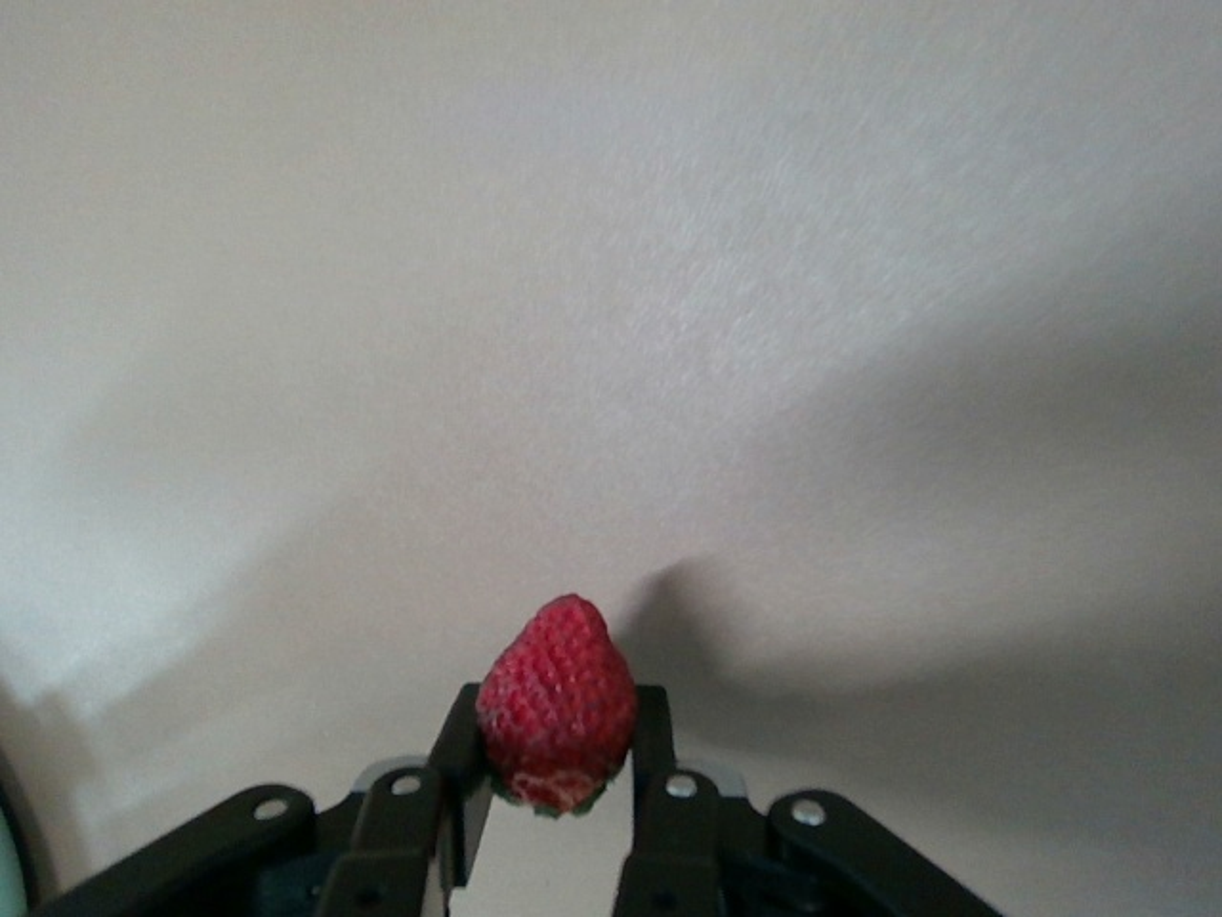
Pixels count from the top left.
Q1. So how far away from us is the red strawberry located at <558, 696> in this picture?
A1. 126 mm

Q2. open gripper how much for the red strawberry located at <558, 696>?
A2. 28 mm

